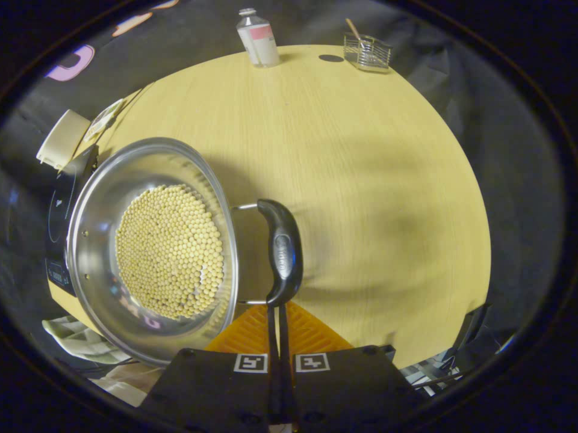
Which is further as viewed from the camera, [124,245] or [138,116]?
[138,116]

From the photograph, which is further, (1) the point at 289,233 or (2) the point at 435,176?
(2) the point at 435,176

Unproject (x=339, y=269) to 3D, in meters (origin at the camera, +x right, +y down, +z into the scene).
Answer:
(0.051, 0.060, 0.182)

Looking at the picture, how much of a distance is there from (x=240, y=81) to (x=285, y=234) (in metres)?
0.356

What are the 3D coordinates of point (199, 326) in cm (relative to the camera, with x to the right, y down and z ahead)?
(-9.7, 13.9, 16.5)

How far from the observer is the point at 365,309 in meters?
0.169

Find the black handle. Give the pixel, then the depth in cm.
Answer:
[282, 252], 11.6 cm

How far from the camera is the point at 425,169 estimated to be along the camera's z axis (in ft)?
0.664

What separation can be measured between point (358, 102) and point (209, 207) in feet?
0.912

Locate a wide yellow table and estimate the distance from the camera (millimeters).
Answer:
(369, 180), 204 millimeters

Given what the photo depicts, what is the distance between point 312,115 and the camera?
0.234 m

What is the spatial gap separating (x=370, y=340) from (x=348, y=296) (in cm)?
7.2

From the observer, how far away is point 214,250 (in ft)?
0.626

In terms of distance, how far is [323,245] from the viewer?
0.622 ft

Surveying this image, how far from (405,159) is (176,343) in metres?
0.383

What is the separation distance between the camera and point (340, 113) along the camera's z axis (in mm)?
232

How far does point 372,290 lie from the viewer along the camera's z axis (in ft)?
0.571

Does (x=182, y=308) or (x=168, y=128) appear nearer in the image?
(x=182, y=308)

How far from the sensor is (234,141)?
231 mm

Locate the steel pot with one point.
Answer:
(92, 240)
